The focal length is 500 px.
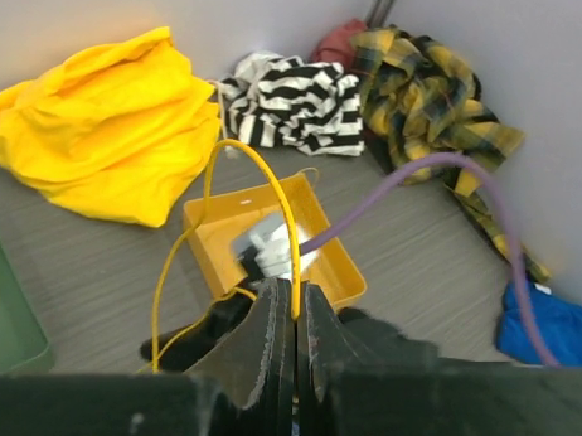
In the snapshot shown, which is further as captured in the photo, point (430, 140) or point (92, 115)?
point (430, 140)

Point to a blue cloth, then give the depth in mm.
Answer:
(546, 327), 721 mm

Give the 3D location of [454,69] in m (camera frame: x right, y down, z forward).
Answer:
(0.250, -0.226, 0.753)

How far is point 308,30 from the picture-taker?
2.913 feet

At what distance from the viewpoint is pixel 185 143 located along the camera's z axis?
2.353 feet

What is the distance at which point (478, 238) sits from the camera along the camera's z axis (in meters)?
0.83

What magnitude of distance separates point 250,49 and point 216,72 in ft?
0.23

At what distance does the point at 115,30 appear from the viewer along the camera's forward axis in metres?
0.68

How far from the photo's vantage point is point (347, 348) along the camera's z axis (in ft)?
0.29

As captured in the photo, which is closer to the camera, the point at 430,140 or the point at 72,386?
the point at 72,386

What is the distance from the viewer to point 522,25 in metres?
0.73

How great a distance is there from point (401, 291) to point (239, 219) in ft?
0.86

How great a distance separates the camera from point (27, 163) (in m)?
0.62

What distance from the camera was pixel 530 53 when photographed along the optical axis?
0.73m

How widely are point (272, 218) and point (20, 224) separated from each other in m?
0.45

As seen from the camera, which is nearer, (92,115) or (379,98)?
(92,115)

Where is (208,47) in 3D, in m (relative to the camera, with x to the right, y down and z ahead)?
(-0.130, -0.269, 0.789)

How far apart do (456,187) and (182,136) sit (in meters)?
0.45
